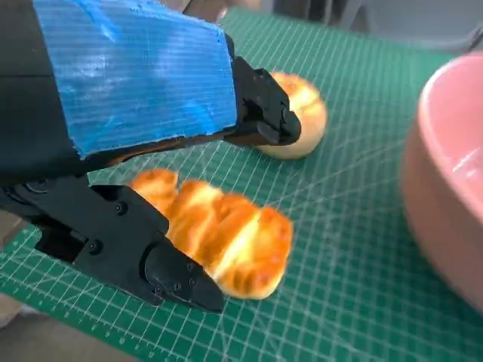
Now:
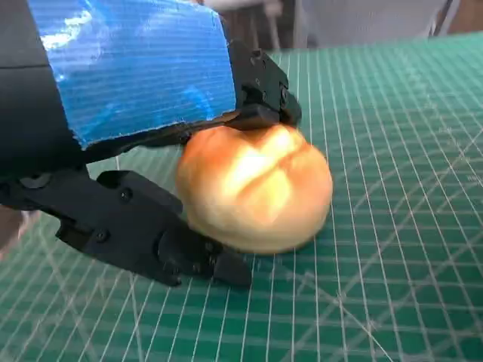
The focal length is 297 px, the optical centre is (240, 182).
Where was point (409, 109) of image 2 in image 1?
[397, 105]
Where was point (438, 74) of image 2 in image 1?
hidden
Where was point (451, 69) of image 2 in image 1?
hidden
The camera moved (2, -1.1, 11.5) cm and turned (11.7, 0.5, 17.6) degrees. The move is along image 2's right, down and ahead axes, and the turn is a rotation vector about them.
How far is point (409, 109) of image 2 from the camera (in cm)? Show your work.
Same point in image 1: (397, 105)
Lens distortion: small
Without the rotation = (397, 105) rotated by (-11.7, -0.5, -17.6) degrees = (367, 126)
Disparity in x = 367 - 409 = -42 px
Pixels from centre = 367 - 240 = 127 px
Depth = (focal length * move right - pixels from centre * move ahead) / disparity = (297 * 2 - 127 * 11.5) / (-42) = (594 - 1460.5) / (-42) = -866.5 / (-42) = 20.6 cm
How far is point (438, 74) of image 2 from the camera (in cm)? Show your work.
Same point in image 1: hidden, so can't triangulate
Depth by eye: about 23.2 cm
